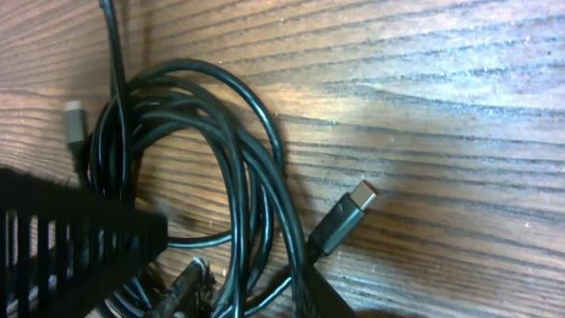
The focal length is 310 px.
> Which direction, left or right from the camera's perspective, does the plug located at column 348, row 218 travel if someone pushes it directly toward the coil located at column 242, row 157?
left
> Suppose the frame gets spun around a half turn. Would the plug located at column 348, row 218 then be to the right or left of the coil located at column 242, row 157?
left
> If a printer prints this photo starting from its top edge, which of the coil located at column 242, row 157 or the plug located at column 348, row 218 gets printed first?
the coil
